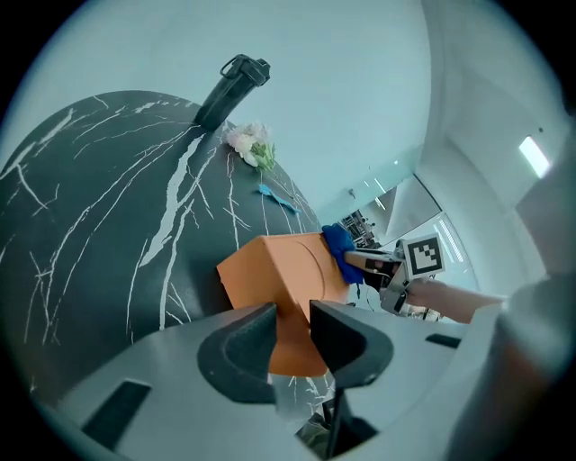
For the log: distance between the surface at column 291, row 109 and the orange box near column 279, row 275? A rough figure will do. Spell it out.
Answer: one thousand one hundred sixty-one millimetres
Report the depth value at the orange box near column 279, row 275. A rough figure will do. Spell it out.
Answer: one hundred twenty-three millimetres
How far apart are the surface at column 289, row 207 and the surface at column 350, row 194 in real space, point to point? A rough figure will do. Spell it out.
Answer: one thousand eight hundred forty-one millimetres
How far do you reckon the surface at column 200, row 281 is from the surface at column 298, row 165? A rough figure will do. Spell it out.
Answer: one thousand three hundred eighty-one millimetres
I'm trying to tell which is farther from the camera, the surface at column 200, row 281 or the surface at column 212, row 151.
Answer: the surface at column 212, row 151
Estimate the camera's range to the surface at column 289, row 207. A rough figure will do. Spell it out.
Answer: four hundred seventeen millimetres
